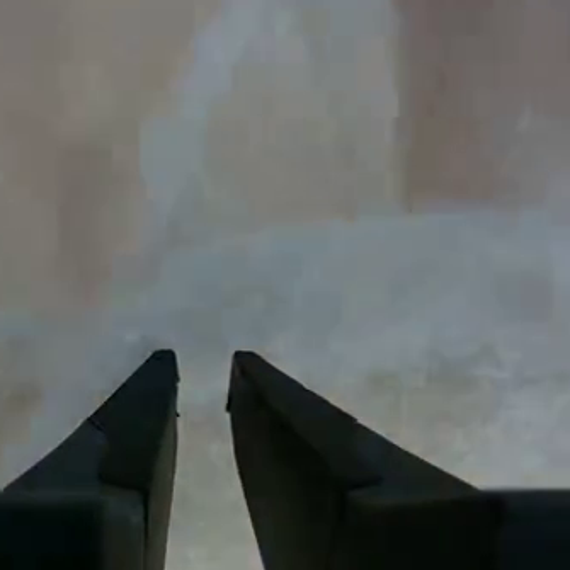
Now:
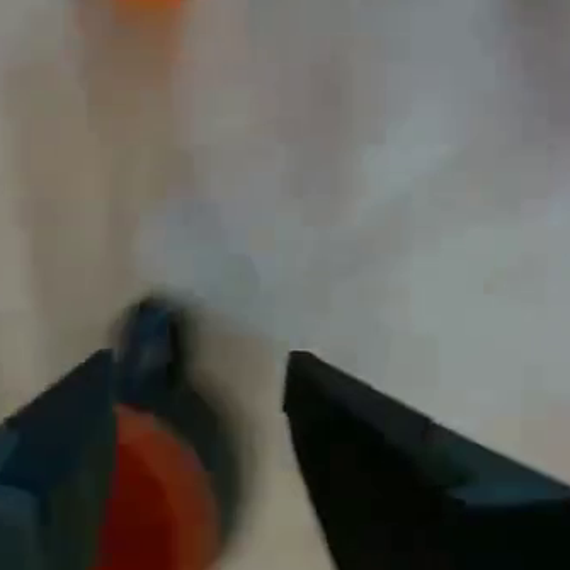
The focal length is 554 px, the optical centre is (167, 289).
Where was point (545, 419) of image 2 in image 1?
out of view
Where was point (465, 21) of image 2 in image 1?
[216, 125]
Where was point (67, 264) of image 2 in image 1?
out of view
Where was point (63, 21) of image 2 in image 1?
out of view
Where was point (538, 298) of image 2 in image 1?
out of view
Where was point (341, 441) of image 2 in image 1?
on the gripper
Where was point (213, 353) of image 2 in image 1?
out of view
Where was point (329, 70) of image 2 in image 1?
out of view
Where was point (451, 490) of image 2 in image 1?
on the gripper
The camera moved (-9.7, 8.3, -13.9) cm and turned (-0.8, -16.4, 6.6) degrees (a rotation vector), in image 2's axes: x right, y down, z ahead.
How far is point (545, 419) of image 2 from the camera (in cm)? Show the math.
Same point in image 1: out of view, so can't triangulate
Depth by eye: about 24.8 cm
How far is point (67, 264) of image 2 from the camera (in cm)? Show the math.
Same point in image 1: out of view, so can't triangulate
Depth by eye: about 31.5 cm
